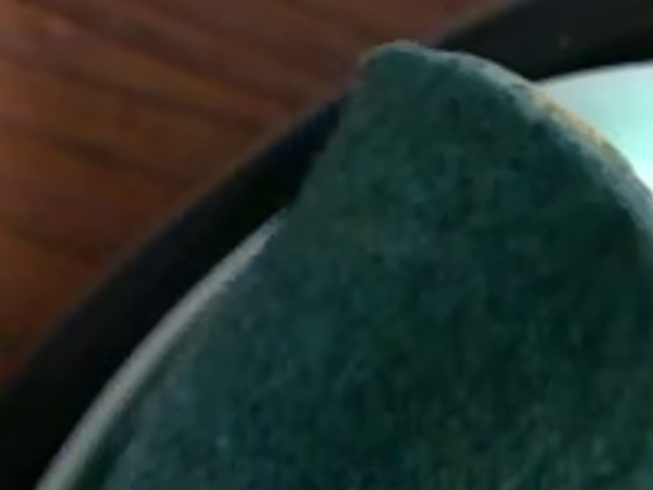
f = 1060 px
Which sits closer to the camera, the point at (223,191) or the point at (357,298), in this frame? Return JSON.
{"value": "point at (357,298)"}

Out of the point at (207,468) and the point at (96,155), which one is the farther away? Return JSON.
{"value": "point at (96,155)"}

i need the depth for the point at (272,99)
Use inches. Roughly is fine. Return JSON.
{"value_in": 5}

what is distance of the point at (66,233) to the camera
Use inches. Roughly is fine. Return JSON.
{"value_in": 5}

